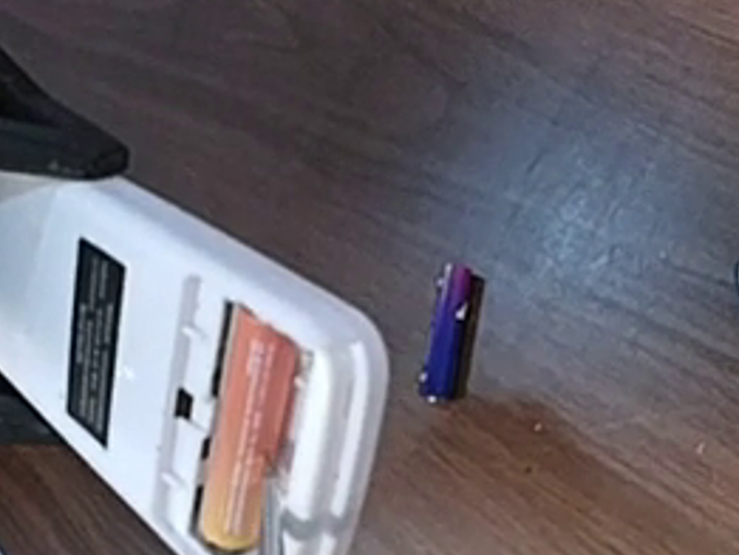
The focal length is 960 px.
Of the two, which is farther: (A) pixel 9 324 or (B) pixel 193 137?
(B) pixel 193 137

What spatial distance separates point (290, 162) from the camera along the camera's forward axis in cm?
37.8

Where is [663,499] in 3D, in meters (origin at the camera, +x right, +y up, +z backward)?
(0.082, -0.059, -0.251)

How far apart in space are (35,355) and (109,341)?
0.100 feet

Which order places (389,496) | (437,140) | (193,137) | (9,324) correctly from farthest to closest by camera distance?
(193,137) > (437,140) > (389,496) > (9,324)

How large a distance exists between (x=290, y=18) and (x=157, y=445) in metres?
0.285

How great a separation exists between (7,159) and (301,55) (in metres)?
0.233

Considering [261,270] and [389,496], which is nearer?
[261,270]

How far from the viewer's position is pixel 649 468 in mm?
256

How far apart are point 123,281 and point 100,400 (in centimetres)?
2.5

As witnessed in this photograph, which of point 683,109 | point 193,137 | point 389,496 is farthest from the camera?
point 193,137

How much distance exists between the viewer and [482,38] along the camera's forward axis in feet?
1.109

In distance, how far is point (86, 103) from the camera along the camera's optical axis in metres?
0.486

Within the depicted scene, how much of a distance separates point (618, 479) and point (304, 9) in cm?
24.1

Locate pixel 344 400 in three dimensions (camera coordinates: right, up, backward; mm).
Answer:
(-4, -17, -136)

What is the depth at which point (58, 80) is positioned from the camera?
0.512 m

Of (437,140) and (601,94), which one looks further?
(437,140)

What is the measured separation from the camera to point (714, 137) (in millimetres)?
274

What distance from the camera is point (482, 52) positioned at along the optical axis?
13.23 inches

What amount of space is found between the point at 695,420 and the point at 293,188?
7.24 inches

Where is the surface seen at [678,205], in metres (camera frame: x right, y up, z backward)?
(0.091, 0.023, -0.275)

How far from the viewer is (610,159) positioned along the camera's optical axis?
0.963 feet

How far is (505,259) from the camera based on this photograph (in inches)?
12.05
